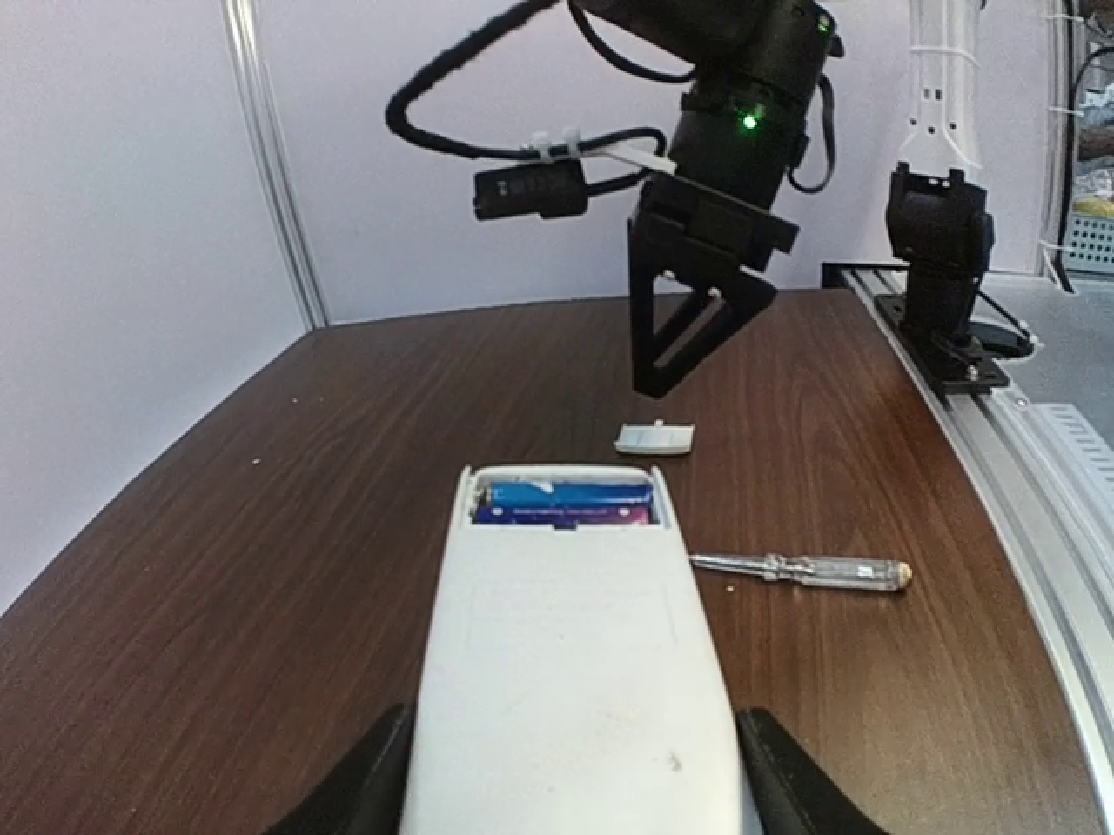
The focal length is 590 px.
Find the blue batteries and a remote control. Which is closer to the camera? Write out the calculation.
Blue batteries: pixel (570, 501), depth ≈ 14.3 cm
Remote control: pixel (575, 679), depth ≈ 9.2 cm
Compare the depths: 9.2 < 14.3
Closer: remote control
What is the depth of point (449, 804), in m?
0.070
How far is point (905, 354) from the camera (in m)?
0.443
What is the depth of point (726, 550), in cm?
29.5
